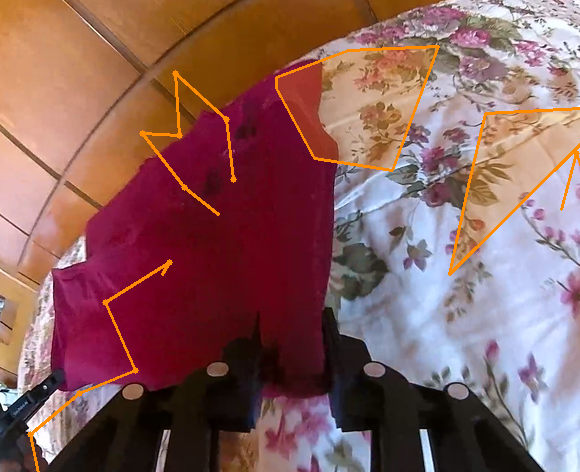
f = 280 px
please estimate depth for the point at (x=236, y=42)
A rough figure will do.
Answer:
16in
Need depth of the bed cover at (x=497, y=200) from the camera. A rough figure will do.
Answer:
5in
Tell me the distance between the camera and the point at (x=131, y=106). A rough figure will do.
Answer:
18in
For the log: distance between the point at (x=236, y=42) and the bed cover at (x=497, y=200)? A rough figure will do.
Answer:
18in
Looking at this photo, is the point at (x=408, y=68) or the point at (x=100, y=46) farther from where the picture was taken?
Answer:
The point at (x=100, y=46)
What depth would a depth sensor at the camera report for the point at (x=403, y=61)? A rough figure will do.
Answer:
10in
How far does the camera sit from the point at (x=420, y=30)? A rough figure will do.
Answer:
10in
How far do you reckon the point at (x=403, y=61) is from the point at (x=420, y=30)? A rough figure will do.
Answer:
4in
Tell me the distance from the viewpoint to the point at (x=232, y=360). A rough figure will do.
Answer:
3in
